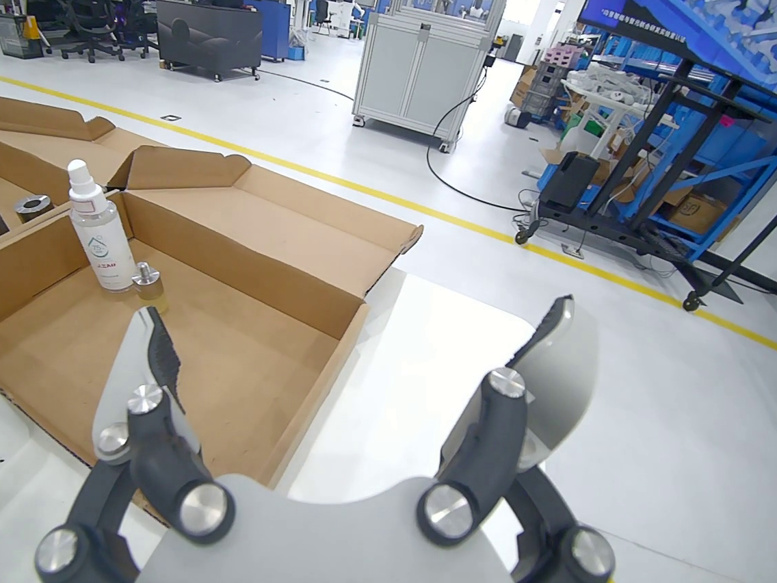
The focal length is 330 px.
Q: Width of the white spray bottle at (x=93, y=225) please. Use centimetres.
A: 4.0 cm
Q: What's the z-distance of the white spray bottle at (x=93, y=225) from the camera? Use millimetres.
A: 300 mm
